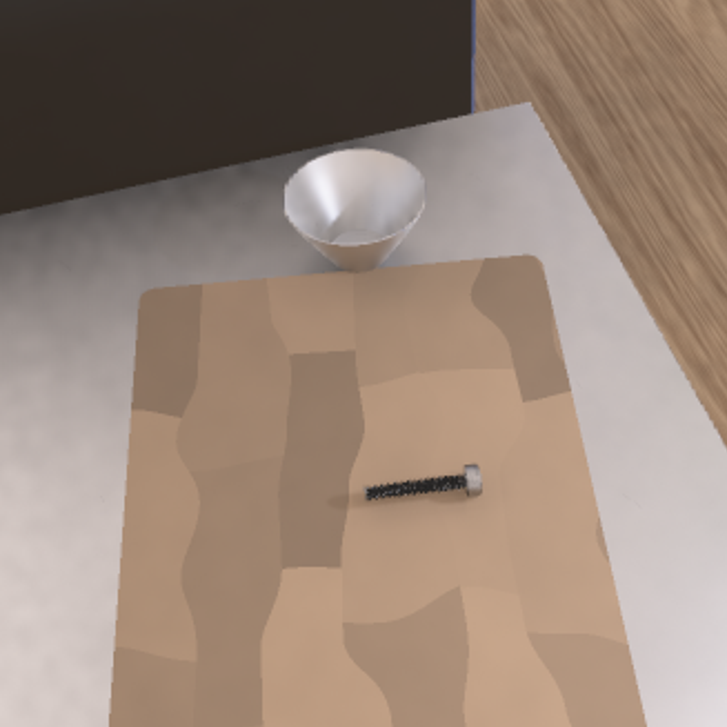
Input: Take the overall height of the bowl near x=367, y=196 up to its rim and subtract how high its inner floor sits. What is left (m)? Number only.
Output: 0.048
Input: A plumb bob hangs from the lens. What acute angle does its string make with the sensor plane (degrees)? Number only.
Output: 48
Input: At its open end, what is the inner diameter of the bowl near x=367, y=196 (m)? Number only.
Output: 0.092
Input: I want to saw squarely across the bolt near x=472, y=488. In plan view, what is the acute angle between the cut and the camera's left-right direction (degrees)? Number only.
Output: 88
